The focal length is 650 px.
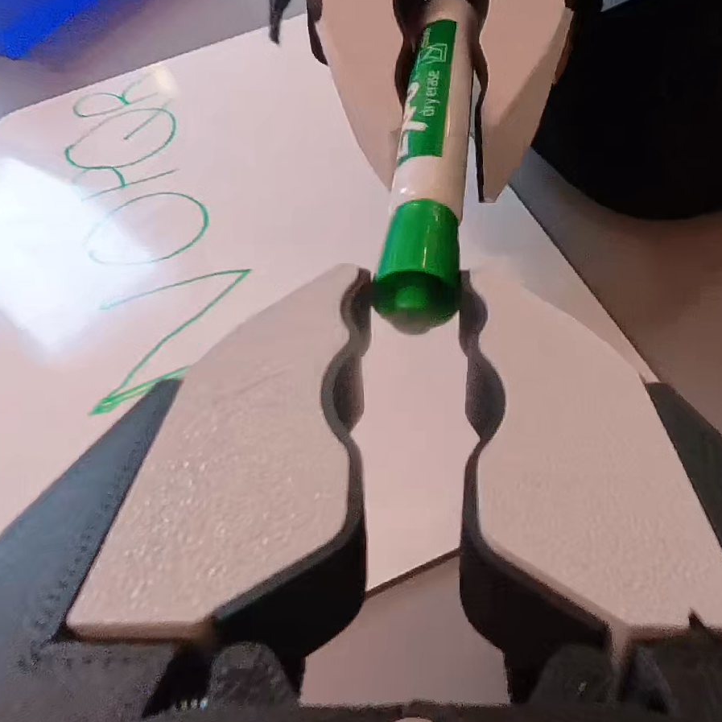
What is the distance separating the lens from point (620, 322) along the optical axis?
0.23 metres

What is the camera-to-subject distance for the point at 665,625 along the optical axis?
6.3 cm

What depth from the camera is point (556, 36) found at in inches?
6.57

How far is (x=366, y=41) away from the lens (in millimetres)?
176

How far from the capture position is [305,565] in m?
0.07

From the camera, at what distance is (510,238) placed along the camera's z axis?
0.26 meters

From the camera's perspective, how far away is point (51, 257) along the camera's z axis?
30.6 cm
